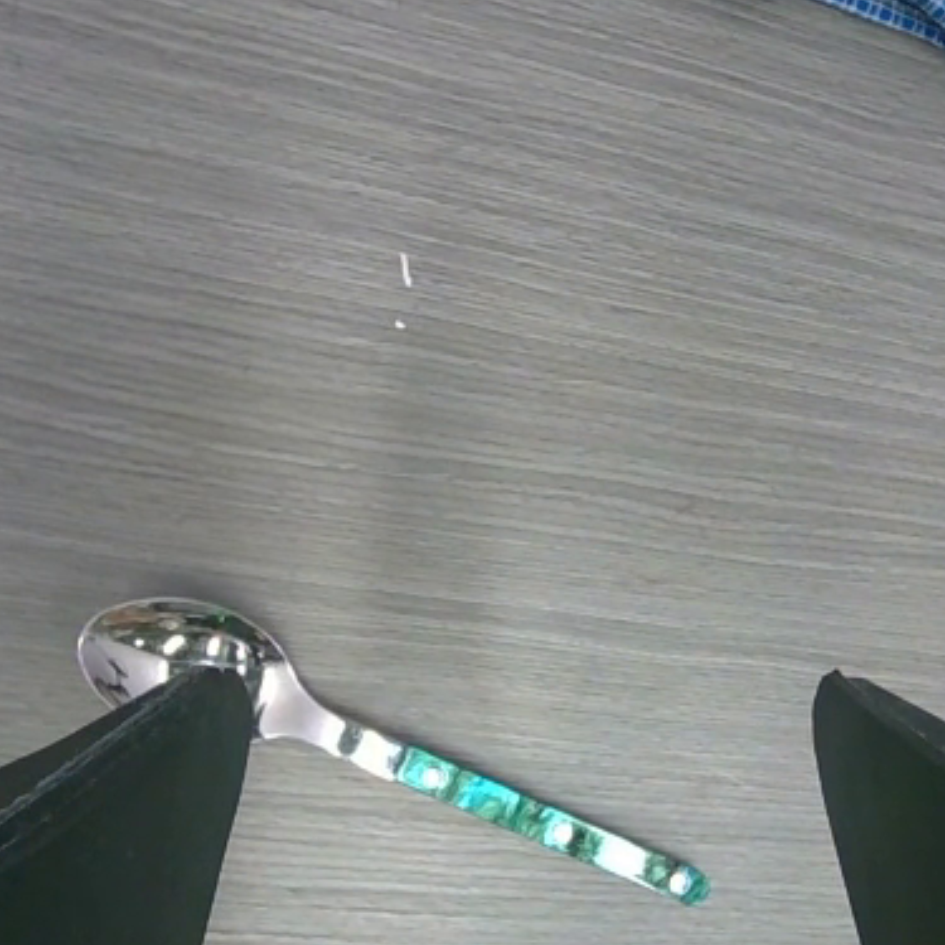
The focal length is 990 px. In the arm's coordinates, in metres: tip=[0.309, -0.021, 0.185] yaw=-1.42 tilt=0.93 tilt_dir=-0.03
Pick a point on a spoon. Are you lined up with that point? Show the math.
Spoon: at (386, 754)
Where the gripper would land, going straight down: (407, 646)
Offset right in the picture: about -0.007 m
Offset up in the picture: about -0.033 m
Picture right, in the arm's axes = (cos(yaw), sin(yaw)) = (cos(-1.42), sin(-1.42)) = (0.150, -0.989)
Picture up, in the arm's axes = (-sin(yaw), cos(yaw)) = (0.989, 0.150)
Move = offset right * picture right + offset up * picture up = -0.007 * (0.150, -0.989) + (-0.033) * (0.989, 0.150) = (-0.034, 0.002) m
Target = tip + move = (0.309, -0.021) + (-0.034, 0.002) = (0.275, -0.019) m
Length of the move = sqrt((-0.034)^2 + 0.002^2) = 0.034 m
Lined up (within 0.02 m)? 0.034 >= 0.02, so no
